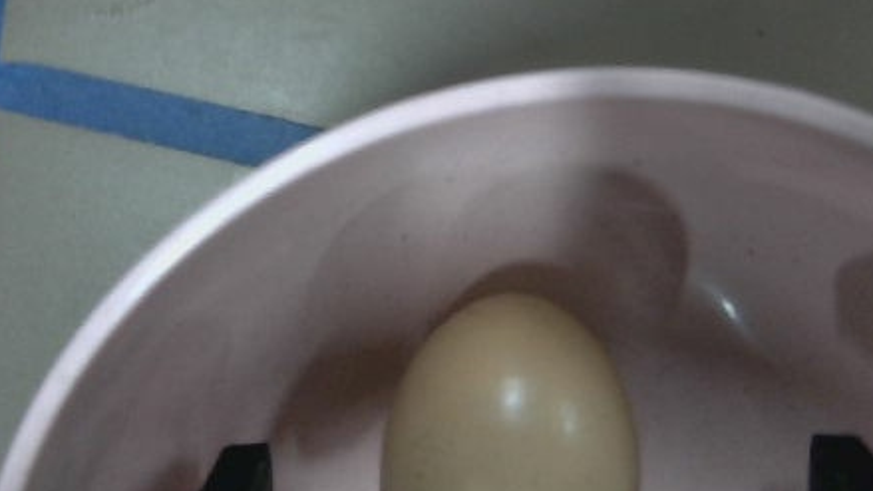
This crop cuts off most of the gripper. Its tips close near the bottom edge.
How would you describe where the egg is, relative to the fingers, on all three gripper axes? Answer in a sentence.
Go 0.2 inches to the left, 0.5 inches up and 0.6 inches back.
